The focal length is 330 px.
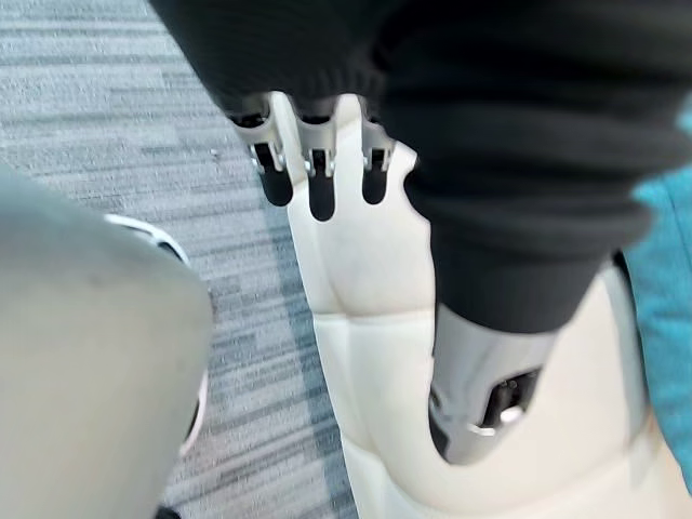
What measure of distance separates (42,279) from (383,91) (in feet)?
0.488

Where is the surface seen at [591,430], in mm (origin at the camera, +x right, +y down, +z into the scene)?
(219, 151, 301)

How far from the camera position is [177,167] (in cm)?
57.3

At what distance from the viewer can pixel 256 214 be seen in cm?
61.3

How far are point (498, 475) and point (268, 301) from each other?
44.5 cm

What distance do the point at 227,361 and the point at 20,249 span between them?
1.567 ft

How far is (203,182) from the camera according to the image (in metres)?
0.585

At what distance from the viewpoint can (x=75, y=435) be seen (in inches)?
5.15

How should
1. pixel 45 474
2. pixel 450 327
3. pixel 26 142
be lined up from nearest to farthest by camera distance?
pixel 450 327, pixel 45 474, pixel 26 142

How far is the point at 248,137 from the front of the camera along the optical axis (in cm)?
13.7

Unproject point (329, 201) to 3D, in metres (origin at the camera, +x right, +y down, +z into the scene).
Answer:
(-0.014, -0.037, 0.181)

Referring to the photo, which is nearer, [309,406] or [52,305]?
[52,305]

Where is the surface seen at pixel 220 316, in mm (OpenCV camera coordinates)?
(-234, 85, 566)

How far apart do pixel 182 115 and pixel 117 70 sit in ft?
0.392

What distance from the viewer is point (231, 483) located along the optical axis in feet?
1.782

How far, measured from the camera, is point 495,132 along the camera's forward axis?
0.048 metres

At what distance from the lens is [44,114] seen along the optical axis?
51.4 cm

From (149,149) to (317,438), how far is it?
59.2 cm

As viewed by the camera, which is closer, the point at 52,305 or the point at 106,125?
the point at 52,305

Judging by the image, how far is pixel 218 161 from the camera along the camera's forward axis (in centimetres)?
59.9

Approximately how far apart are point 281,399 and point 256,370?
2.78 inches

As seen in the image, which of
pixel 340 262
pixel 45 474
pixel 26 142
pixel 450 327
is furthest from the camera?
pixel 26 142
